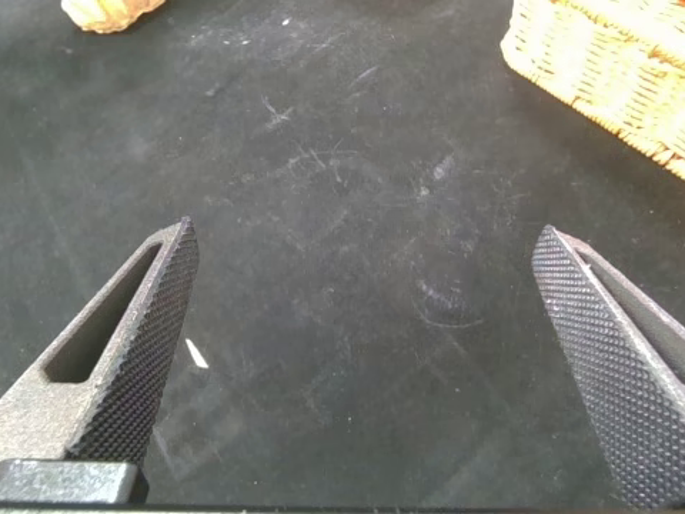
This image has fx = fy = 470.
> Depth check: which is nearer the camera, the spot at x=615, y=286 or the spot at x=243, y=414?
the spot at x=615, y=286
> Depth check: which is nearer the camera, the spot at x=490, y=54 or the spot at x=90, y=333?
the spot at x=90, y=333
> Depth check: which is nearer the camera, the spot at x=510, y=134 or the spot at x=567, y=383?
the spot at x=567, y=383
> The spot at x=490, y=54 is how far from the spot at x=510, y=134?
about 6.7 cm
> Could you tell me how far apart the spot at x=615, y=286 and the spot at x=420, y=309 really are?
about 14.8 cm
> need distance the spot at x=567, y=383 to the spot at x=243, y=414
about 16.5 cm
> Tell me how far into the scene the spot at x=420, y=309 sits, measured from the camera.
about 25.2 cm
